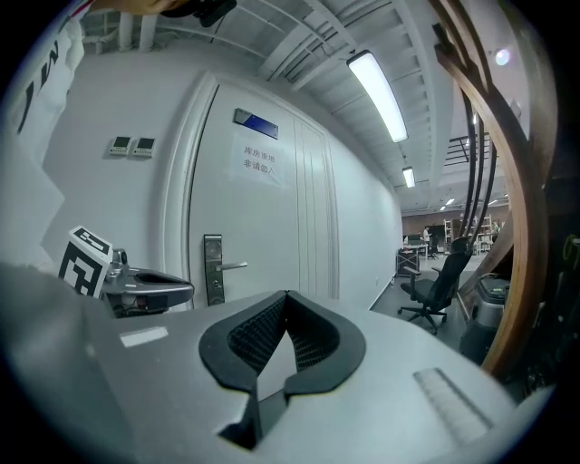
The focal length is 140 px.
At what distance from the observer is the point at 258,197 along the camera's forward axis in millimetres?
639

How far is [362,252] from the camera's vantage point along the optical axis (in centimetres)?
137.7

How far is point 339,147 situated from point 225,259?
1.423 m

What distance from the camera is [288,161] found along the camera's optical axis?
0.776m

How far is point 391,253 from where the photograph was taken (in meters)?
2.338

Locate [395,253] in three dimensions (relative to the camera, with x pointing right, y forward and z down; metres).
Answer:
(2.440, 2.671, 0.559)

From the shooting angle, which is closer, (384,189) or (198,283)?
(198,283)

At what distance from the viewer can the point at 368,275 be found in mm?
1473

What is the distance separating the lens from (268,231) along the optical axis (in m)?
0.663

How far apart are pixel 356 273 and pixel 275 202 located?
3.587 ft

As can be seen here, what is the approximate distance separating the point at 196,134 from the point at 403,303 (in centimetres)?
283.3

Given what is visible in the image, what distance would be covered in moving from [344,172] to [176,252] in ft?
4.652

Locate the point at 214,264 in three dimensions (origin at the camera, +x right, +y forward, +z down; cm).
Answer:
(-29.2, 48.5, 13.7)

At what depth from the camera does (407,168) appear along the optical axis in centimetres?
174.4

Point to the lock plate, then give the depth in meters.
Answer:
(213, 269), 0.481 meters

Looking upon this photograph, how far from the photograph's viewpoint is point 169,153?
38.0 cm

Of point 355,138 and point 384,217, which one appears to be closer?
point 355,138

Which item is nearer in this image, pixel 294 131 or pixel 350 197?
pixel 294 131
